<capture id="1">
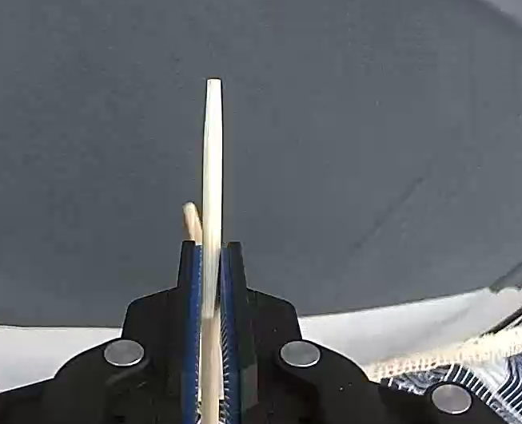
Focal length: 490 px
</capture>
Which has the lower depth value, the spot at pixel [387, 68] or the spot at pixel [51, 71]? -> The spot at pixel [51, 71].
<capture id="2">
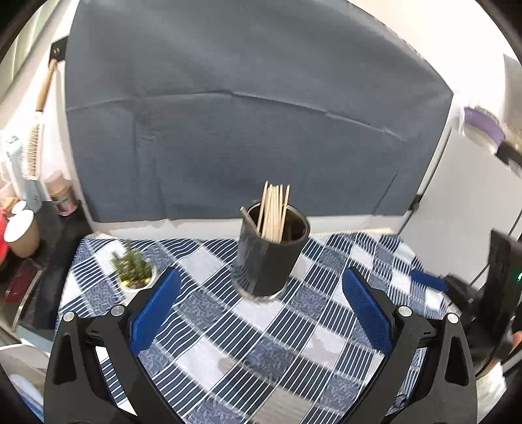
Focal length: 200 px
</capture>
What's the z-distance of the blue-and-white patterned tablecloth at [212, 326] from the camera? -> Approx. 0.304 m.
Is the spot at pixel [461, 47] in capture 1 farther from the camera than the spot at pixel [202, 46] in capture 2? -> No.
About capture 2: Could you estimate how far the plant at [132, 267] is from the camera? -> Approx. 0.256 m.
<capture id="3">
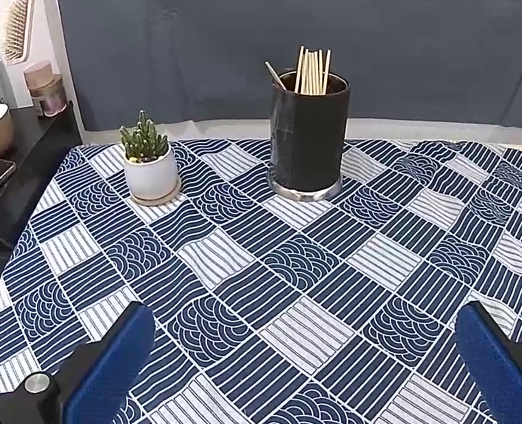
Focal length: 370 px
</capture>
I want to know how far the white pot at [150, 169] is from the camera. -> Approx. 0.498 m.
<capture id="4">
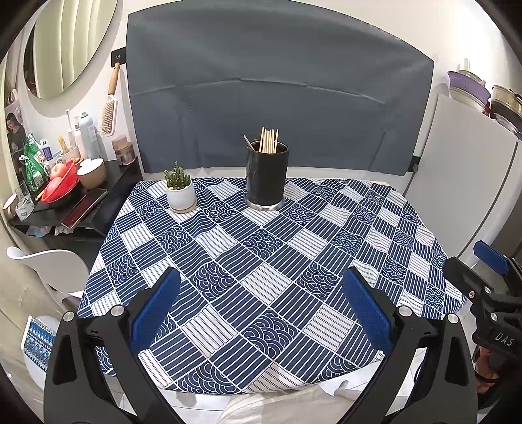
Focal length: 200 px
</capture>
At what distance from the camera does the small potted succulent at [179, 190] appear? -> Approx. 0.471 m.
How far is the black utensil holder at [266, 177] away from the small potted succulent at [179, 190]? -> Approx. 0.221 m.
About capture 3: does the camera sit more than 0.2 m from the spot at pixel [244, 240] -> Yes.
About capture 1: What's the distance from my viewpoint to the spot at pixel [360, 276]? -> Approx. 0.391 m.
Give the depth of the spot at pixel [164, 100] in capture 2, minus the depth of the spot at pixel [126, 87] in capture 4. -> -0.156 m.
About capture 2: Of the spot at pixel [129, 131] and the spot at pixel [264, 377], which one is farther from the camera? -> The spot at pixel [129, 131].
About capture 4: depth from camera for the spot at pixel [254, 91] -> Approx. 0.545 m.
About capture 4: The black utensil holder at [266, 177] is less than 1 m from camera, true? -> Yes.
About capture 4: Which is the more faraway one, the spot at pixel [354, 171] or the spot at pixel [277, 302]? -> The spot at pixel [354, 171].
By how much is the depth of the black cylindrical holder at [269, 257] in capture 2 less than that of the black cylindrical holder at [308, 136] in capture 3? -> 0.196 m.
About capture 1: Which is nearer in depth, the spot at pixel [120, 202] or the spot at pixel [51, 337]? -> The spot at pixel [120, 202].
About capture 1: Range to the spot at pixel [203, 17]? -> Approx. 0.152 m.
